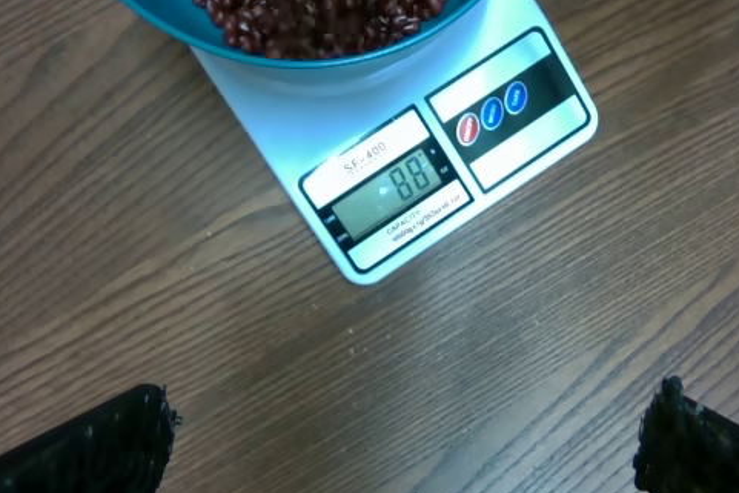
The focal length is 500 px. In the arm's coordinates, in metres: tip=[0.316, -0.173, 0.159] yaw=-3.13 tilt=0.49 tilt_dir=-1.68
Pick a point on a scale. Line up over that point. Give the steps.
Scale: pixel (513, 122)
Spot straight below the gripper: (392, 311)
Error right in the image: about 0.059 m
Error up in the image: about 0.095 m
Image right, in the arm's axes = (cos(yaw), sin(yaw)) = (cos(-3.13), sin(-3.13)) = (-1.000, -0.012)
Image up, in the arm's axes = (-sin(yaw), cos(yaw)) = (0.012, -1.000)
Move = error right * image right + error up * image up = 0.059 * (-1.000, -0.012) + 0.095 * (0.012, -1.000) = (-0.058, -0.096) m
Goal = tip + move = (0.316, -0.173) + (-0.058, -0.096) = (0.258, -0.269) m
Length of the move = sqrt((-0.058)^2 + (-0.096)^2) = 0.112 m
Lined up to begin with (within 0.02 m)? 0.112 >= 0.02, so no
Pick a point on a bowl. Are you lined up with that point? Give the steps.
Bowl: pixel (306, 45)
Spot straight below the gripper: (392, 311)
Error right in the image: about -0.039 m
Error up in the image: about 0.117 m
Image right, in the arm's axes = (cos(yaw), sin(yaw)) = (cos(-3.13), sin(-3.13)) = (-1.000, -0.012)
Image up, in the arm's axes = (-sin(yaw), cos(yaw)) = (0.012, -1.000)
Move = error right * image right + error up * image up = -0.039 * (-1.000, -0.012) + 0.117 * (0.012, -1.000) = (0.040, -0.117) m
Goal = tip + move = (0.316, -0.173) + (0.040, -0.117) = (0.356, -0.290) m
Length of the move = sqrt(0.040^2 + (-0.117)^2) = 0.124 m
Lined up (within 0.02 m)? 0.124 >= 0.02, so no
